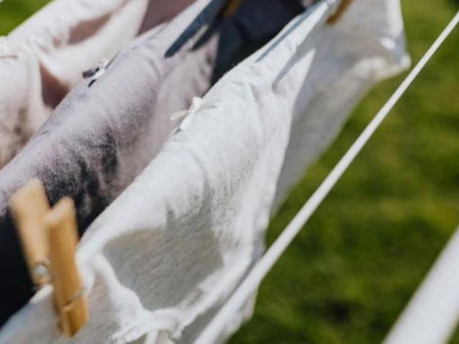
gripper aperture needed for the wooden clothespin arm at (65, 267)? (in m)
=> Just about 0.011 metres.
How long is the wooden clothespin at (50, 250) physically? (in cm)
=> Looks like 6.9 centimetres.
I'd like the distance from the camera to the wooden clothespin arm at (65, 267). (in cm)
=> Maybe 55.2 centimetres.
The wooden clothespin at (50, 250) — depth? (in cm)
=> Close to 54.0 centimetres.
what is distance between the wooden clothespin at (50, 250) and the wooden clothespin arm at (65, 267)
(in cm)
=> Close to 1.6 centimetres.
